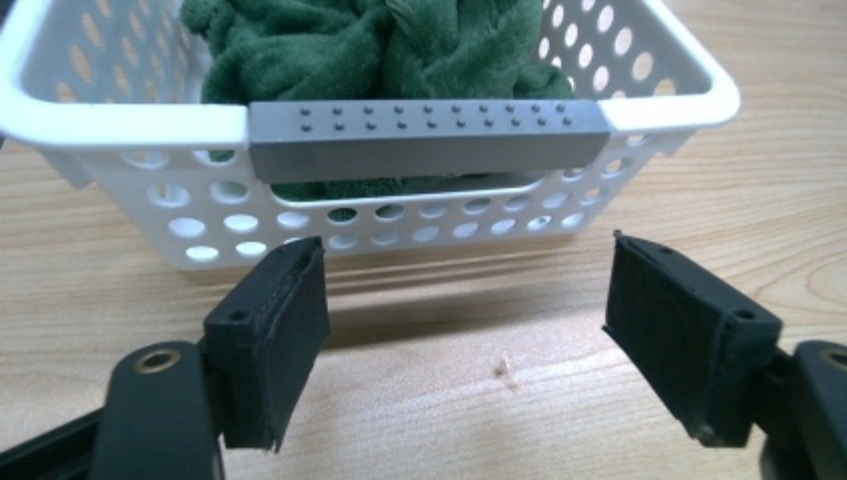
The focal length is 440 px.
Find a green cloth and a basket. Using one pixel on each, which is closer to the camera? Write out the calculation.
Green cloth: at (298, 49), depth ~ 15.3 cm
Basket: at (104, 65), depth ~ 11.6 cm
Compare the depths: 11.6 < 15.3
Answer: basket
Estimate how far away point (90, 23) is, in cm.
11.8
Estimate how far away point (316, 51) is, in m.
0.154
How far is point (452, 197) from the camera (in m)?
0.133
